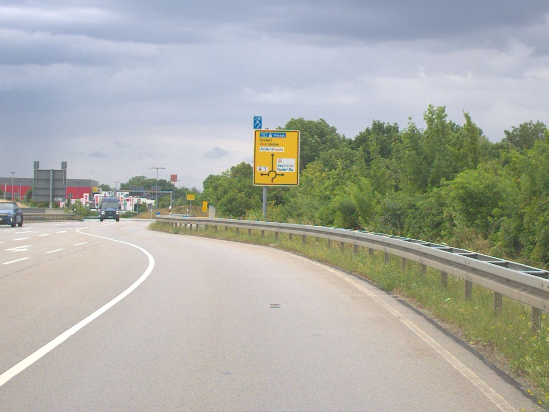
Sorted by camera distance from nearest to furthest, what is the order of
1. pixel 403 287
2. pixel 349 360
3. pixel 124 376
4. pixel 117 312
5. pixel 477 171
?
pixel 124 376, pixel 349 360, pixel 117 312, pixel 403 287, pixel 477 171

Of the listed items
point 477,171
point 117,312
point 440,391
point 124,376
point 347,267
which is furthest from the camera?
point 477,171

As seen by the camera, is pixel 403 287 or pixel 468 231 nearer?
pixel 403 287

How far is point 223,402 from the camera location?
873 centimetres

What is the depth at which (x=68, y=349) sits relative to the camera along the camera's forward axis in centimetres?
1176

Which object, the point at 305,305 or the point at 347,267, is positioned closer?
the point at 305,305

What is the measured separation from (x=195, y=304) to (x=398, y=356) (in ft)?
19.5

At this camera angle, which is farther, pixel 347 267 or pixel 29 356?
pixel 347 267

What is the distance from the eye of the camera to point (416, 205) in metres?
39.5

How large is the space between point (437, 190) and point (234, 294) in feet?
78.9

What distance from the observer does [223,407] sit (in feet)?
28.4

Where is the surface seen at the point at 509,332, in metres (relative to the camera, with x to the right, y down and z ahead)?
(2.50, 1.34, 12.53)

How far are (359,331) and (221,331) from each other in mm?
1565

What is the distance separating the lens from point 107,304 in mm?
16594

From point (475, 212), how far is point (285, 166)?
26272mm

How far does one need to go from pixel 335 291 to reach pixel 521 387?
379 inches

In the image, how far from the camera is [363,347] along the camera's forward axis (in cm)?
1190

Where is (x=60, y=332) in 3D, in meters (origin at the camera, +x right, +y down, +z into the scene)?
(-2.41, 1.41, 13.20)

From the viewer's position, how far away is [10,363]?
10.8 metres

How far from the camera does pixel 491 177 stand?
109ft

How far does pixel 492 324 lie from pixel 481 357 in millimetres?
1574

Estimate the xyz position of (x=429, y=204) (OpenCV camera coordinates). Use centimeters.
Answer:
(492, -4, 3732)

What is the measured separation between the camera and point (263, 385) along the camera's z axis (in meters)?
9.46
